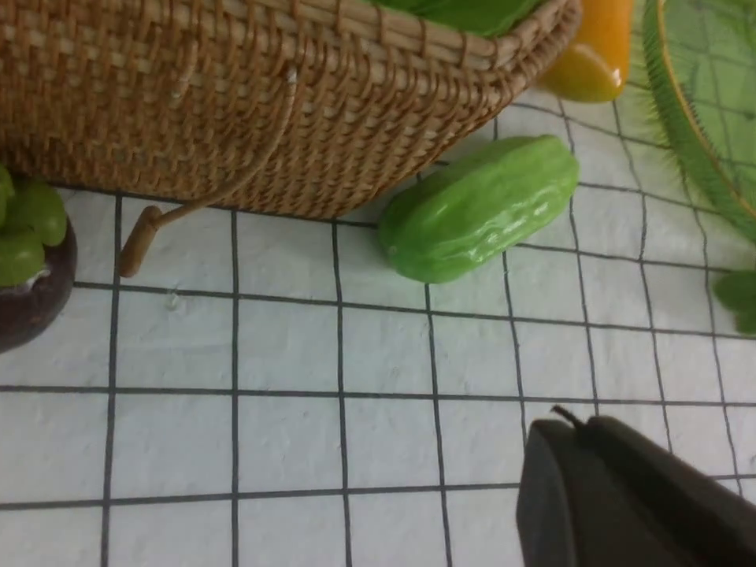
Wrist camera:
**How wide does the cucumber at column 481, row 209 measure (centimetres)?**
It's about 4.6 cm across.

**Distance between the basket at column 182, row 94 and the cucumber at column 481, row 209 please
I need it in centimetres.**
It comes to 15.8 cm.

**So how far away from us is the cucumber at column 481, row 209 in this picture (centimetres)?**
I'd estimate 31.7 cm.

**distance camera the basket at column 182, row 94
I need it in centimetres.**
Maybe 21.3 cm.

